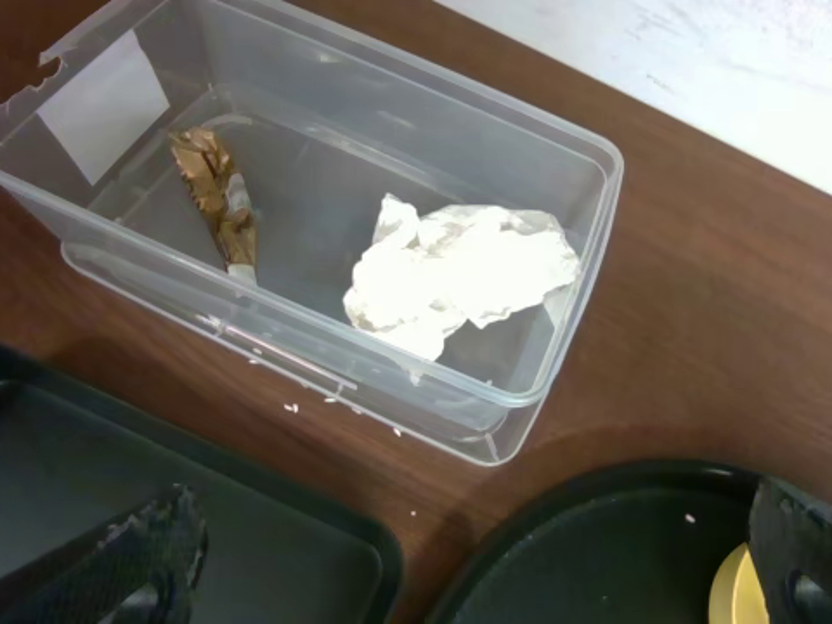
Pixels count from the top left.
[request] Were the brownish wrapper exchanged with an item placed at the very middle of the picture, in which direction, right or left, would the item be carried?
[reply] Left.
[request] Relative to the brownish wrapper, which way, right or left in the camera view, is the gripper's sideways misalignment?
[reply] Right.
